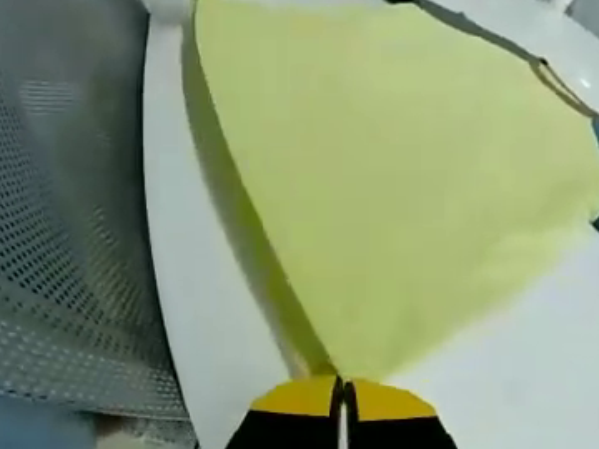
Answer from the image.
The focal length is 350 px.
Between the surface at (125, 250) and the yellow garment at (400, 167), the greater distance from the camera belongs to the yellow garment at (400, 167).
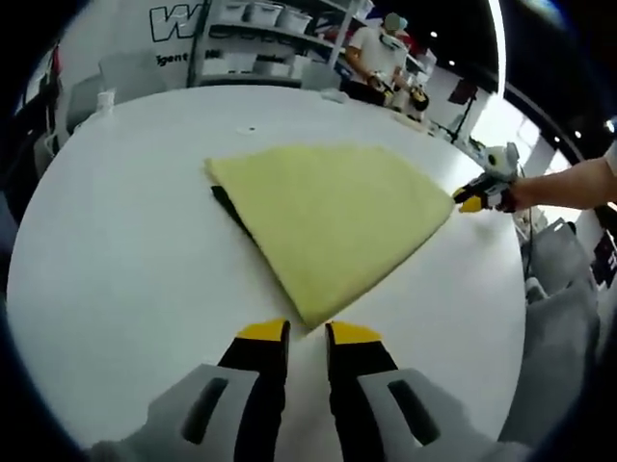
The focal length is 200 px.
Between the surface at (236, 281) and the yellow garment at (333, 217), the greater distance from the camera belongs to the yellow garment at (333, 217).
